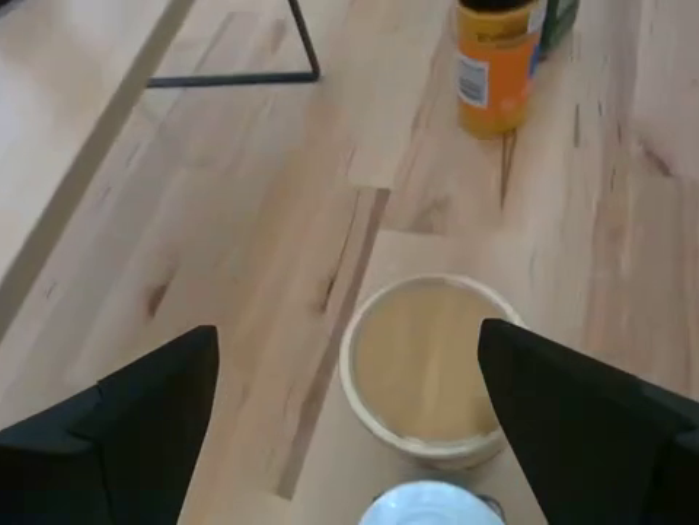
1. If I'm looking through this camera, how far away is the white lid located at (x=427, y=505)?
12.9 cm
2. Camera distance of the surface at (x=258, y=381)?
27.0 cm
3. Let me know whether the surface at (x=290, y=358) is farther from the camera than 60 cm. Write 1 for yes and 0 for no.
0
4. So how far away from us is the surface at (x=309, y=232) in this picture?
31.4 cm
5. So how far is the white lid located at (x=427, y=505) from the surface at (x=591, y=194)?
22.5 cm
6. The surface at (x=591, y=194) is how far from the camera?
28.8 cm
7. Determine whether the surface at (x=516, y=273) is positioned farther from the camera than the surface at (x=624, y=70). Write 1 for yes and 0 for no.
0
